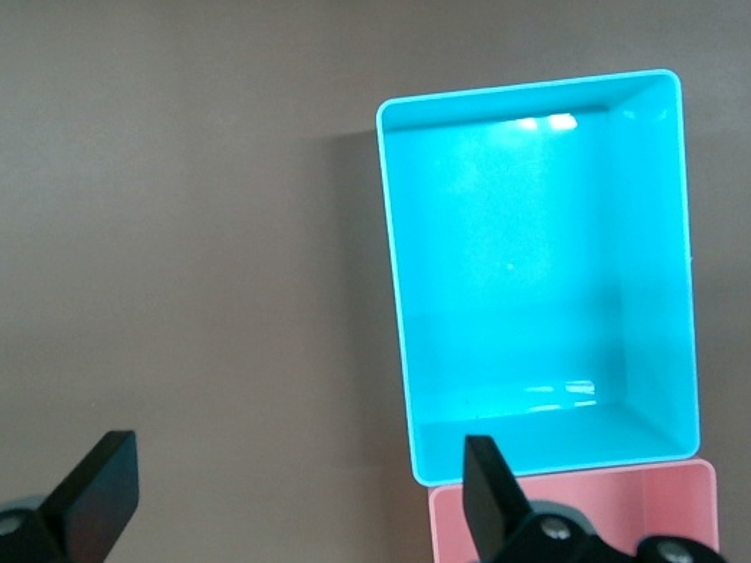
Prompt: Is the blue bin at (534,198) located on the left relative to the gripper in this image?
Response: No

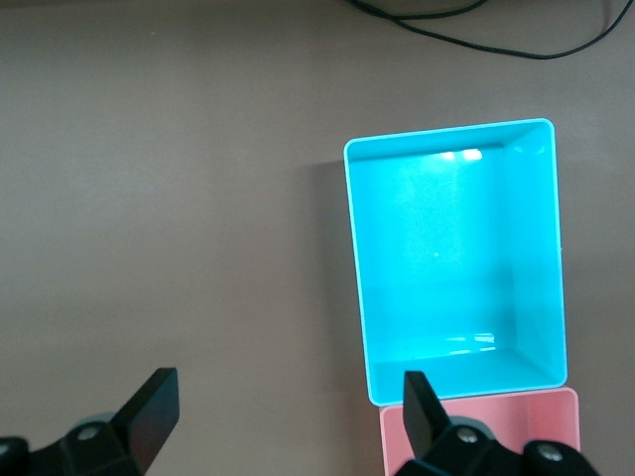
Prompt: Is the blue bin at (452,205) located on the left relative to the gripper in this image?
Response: No

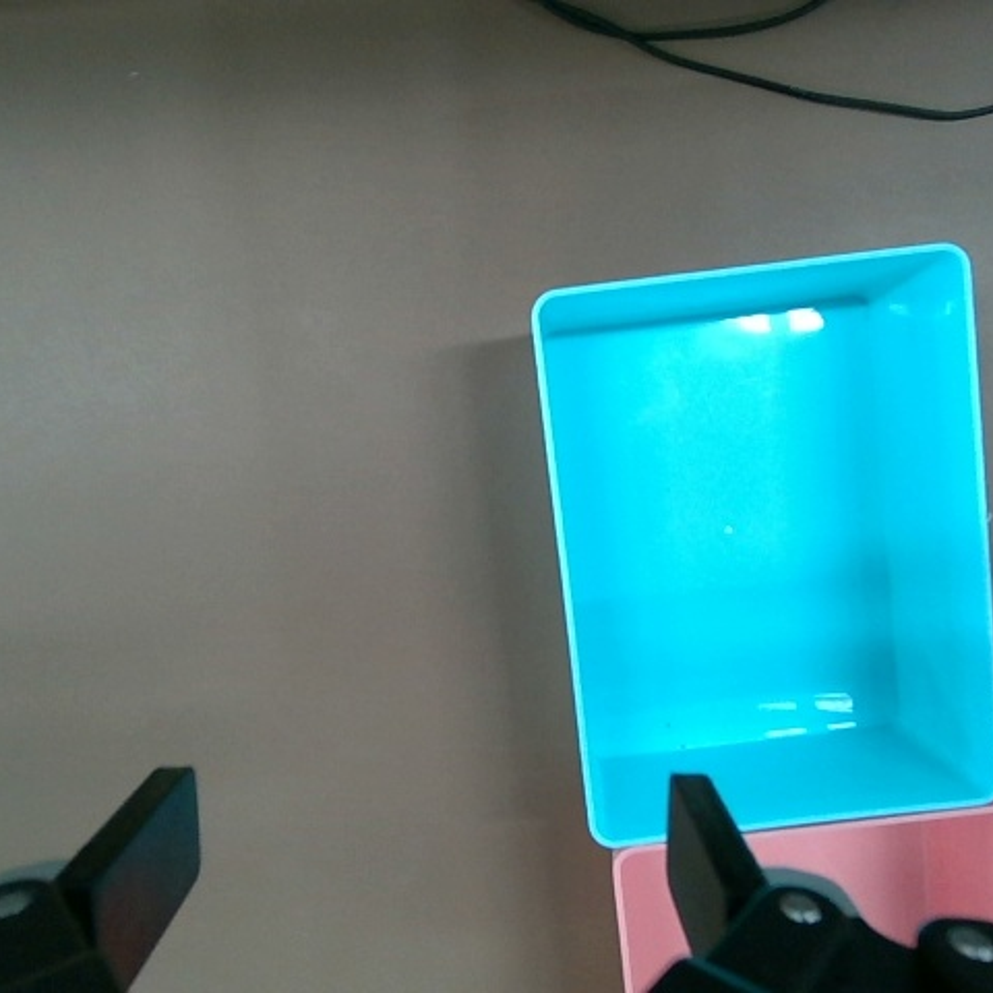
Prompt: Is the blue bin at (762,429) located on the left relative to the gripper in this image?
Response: No

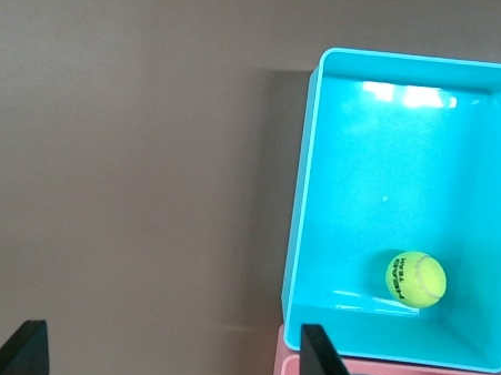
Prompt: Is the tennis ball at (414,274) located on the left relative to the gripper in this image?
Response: No

